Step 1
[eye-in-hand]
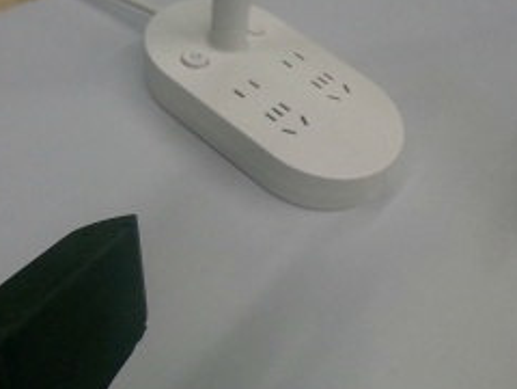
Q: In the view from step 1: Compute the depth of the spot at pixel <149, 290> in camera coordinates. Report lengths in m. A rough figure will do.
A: About 0.23 metres.
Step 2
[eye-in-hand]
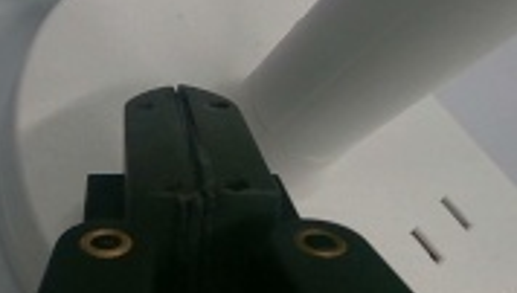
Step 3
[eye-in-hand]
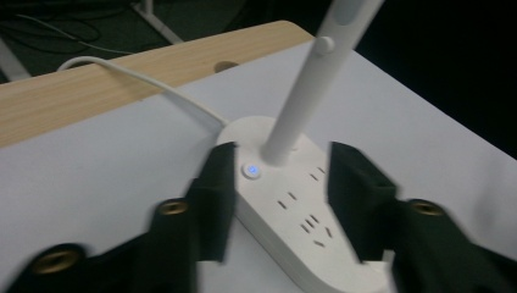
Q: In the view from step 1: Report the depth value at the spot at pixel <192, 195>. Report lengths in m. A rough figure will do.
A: About 0.27 metres.
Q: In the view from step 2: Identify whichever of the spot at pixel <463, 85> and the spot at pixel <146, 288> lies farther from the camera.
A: The spot at pixel <463, 85>.
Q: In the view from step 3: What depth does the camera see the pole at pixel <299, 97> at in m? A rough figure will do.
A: About 0.17 metres.
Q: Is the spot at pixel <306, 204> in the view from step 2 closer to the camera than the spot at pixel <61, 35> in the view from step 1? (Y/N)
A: Y.
